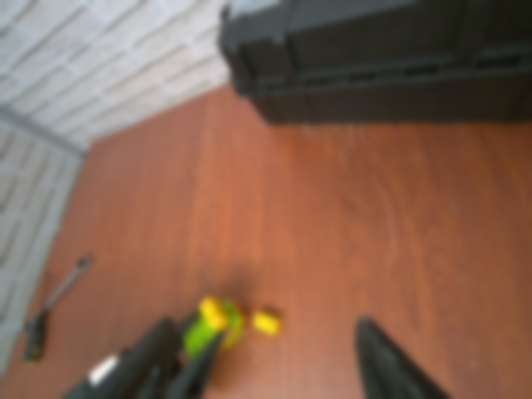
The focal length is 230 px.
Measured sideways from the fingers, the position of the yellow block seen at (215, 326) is 0.06 m to the left.
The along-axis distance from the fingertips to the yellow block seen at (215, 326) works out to 0.12 m.
